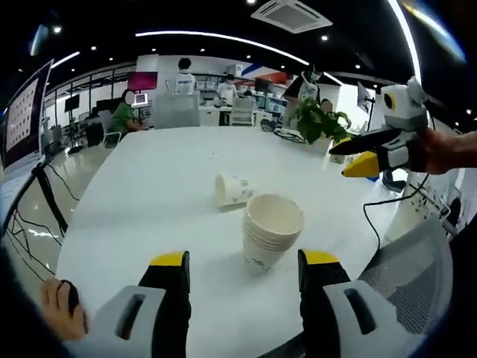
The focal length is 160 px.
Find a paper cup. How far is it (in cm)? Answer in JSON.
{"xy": [232, 189], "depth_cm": 31.8}
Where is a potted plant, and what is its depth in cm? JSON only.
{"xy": [318, 127], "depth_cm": 74.0}
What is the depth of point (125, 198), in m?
0.318
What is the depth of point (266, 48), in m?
3.135
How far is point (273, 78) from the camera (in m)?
5.228
